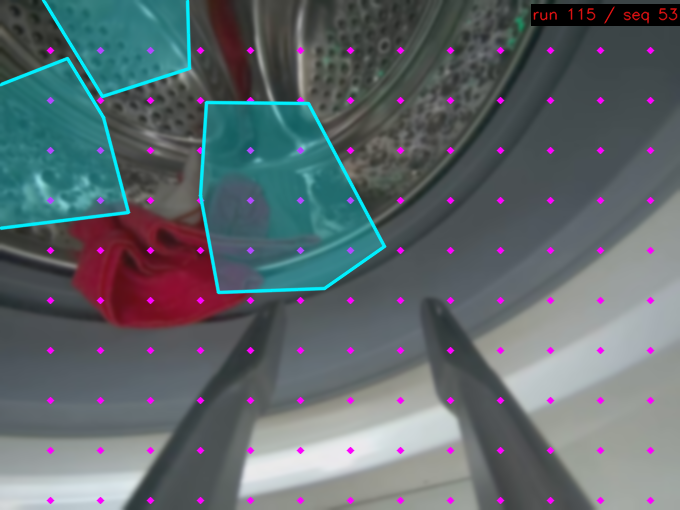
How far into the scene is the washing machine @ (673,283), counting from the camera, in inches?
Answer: Around 4.8in
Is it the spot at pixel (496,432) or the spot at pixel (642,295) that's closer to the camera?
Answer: The spot at pixel (496,432)
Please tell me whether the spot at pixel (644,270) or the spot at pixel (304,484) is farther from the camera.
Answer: The spot at pixel (304,484)
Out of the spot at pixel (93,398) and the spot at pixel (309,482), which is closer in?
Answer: The spot at pixel (93,398)
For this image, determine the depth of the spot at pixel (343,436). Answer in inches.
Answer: Around 7.6in
